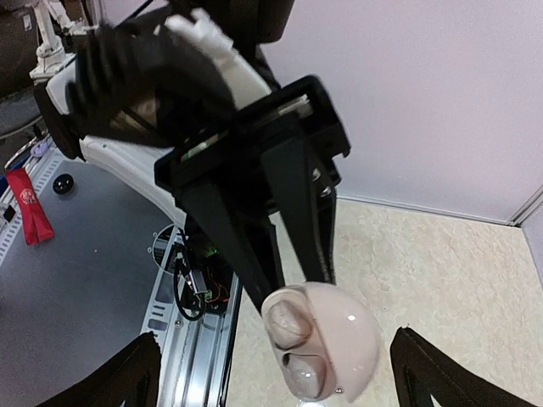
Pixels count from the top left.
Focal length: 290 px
> Give the depth of point <343, 344> relative to the camera.
It's roughly 8cm from the lens.
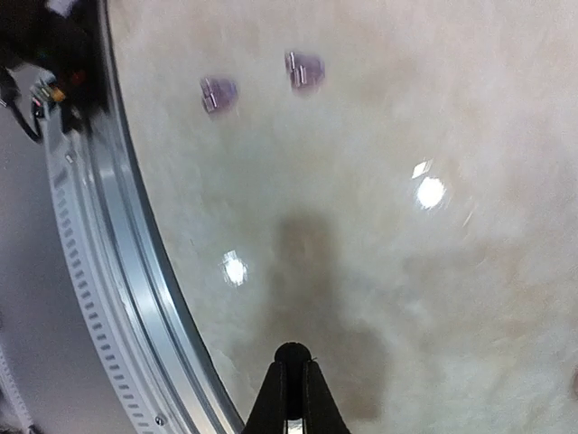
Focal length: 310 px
> Give the depth of point <398, 91> relative to the camera.
It's roughly 18cm from the lens.
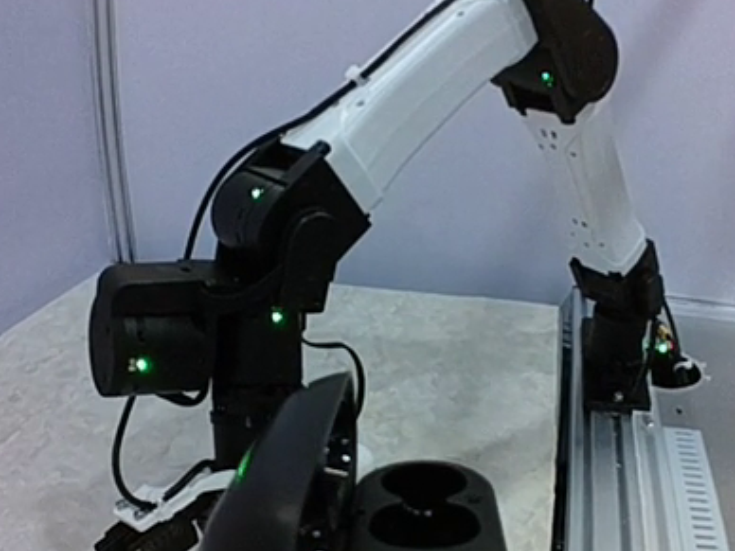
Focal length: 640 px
> Give the depth of point <682, 88> relative to the camera.
It's roughly 73cm from the lens.
